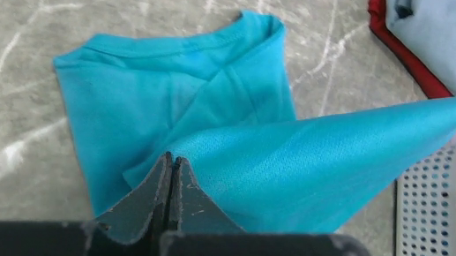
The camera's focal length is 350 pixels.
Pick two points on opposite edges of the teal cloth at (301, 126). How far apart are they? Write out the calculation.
Actual span ~ 24.6 cm
Opposite edges: (64, 100), (445, 142)
Apparent span = sqrt((445 - 64)**2 + (142 - 100)**2) = 383 px
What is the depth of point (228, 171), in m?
0.170
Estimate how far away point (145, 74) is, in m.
0.256
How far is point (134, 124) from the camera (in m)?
0.247
